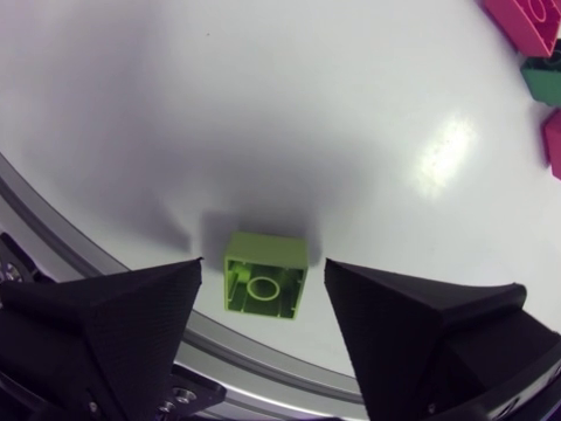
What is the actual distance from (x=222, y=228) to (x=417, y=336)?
0.297 ft

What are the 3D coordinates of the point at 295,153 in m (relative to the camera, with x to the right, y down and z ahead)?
(0.006, -0.022, 0.100)

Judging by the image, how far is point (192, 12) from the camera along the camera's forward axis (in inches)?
3.02

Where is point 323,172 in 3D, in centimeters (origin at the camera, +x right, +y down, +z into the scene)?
(1.7, -1.5, 10.3)

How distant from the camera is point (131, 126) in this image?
9.8cm

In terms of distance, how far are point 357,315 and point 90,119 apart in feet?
0.459

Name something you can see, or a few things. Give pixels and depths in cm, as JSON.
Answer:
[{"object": "light green brick", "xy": [268, 287], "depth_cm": 11.1}]

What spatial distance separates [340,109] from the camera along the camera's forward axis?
0.092 m

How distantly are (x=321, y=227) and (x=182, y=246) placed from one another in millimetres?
67

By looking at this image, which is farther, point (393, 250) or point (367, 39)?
point (393, 250)

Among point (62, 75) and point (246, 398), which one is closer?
point (62, 75)

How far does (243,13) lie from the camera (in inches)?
3.03

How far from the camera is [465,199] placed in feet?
0.339

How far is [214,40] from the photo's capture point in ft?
0.269

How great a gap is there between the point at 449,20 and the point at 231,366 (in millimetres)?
197

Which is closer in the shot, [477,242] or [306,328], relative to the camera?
[477,242]

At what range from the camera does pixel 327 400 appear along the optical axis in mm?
142

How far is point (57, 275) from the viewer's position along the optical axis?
3.85 inches
